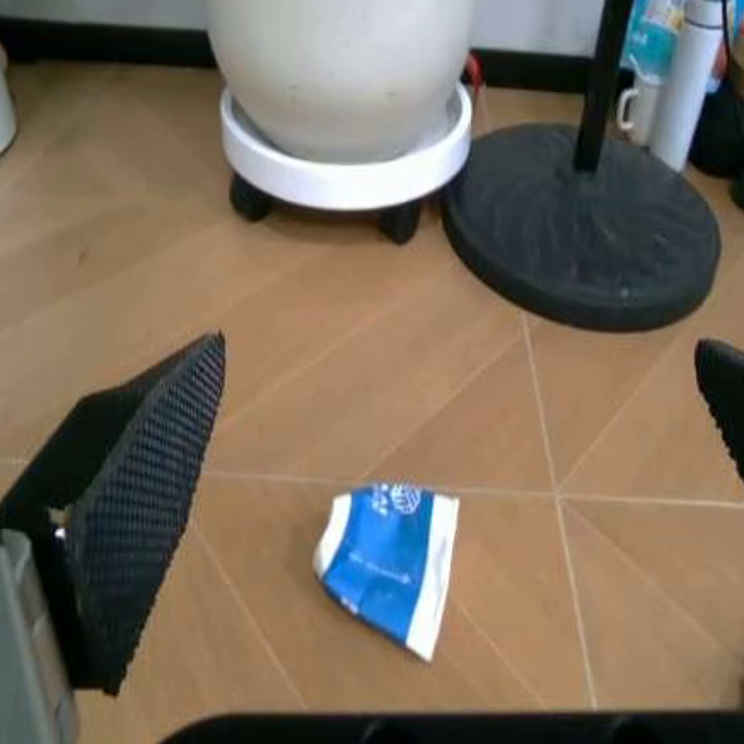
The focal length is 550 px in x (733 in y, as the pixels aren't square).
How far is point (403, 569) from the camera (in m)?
0.464
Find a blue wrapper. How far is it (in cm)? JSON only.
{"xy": [386, 565], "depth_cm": 46.6}
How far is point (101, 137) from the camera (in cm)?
97.8
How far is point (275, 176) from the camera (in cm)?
74.4
